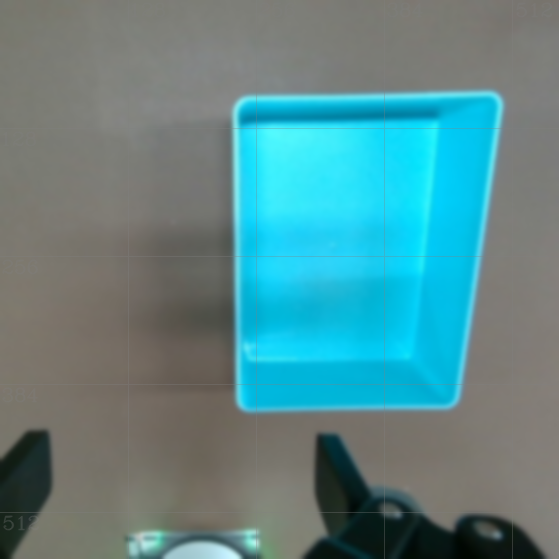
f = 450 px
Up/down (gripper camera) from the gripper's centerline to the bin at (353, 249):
up
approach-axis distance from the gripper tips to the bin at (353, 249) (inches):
15.0
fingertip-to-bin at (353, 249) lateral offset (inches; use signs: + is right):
7.0
